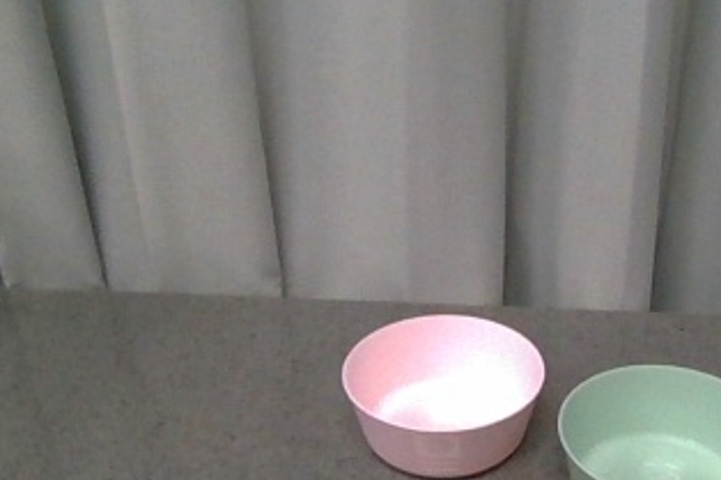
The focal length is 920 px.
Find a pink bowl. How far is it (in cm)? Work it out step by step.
Position in the image: (444, 391)
Endpoints: (347, 396), (536, 396)
Apparent size = 536 − 347 = 189 px
Actual size ≈ 11.4 cm
Depth = focal length × actual size ÷ apparent size = 920 × 11.4 ÷ 189 = 55.5 cm
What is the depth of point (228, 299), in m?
0.715
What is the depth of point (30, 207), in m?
0.685
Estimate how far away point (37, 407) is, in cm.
59.4
